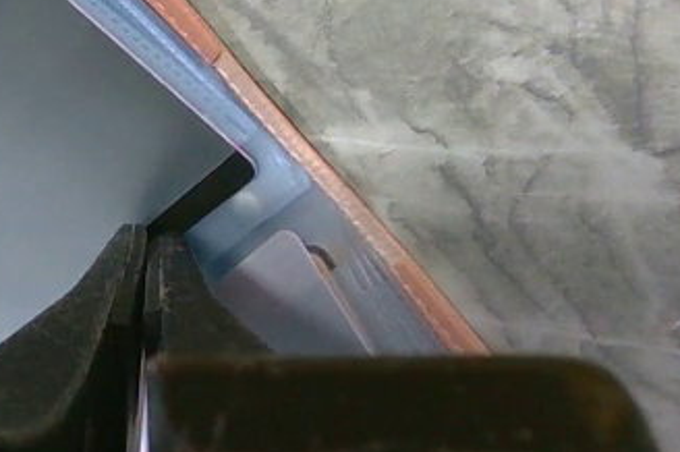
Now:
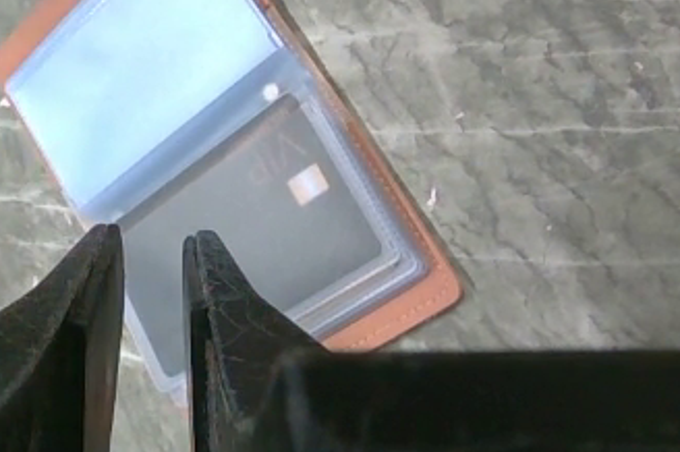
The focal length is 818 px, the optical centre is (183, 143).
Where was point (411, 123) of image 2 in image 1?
[572, 320]
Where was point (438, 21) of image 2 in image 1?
[639, 144]
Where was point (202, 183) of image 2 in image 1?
hidden
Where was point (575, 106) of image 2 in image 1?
out of view
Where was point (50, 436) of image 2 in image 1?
on the gripper
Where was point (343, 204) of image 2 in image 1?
out of view
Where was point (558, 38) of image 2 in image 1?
out of view
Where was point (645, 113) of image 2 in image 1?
out of view
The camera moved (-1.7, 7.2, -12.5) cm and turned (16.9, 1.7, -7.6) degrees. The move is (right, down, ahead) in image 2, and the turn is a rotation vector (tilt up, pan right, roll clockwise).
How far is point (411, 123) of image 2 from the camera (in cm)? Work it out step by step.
Same point in image 1: (572, 320)
Lens distortion: small
With the camera's turn undone = (572, 320) rotated by (-16.9, -1.7, 7.6) degrees = (543, 650)
Parallax in y = 650 - 123 = 527 px
Pixels from centre = 650 - 143 = 507 px
Depth = (focal length × move down - pixels from centre × move ahead) / parallax = (818 × 7.2 - 507 × (-12.5)) / 527 = (5889.6 - (-6337.5)) / 527 = 12227.1 / 527 = 23.2 cm
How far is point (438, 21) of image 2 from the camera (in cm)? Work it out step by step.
Same point in image 1: (639, 144)
Lens distortion: small
With the camera's turn undone = (639, 144) rotated by (-16.9, -1.7, 7.6) degrees = (611, 453)
Parallax in y = 453 - 21 = 432 px
Pixels from centre = 453 - 143 = 310 px
Depth = (focal length × move down - pixels from centre × move ahead) / parallax = (818 × 7.2 - 310 × (-12.5)) / 432 = (5889.6 - (-3875)) / 432 = 9764.6 / 432 = 22.6 cm
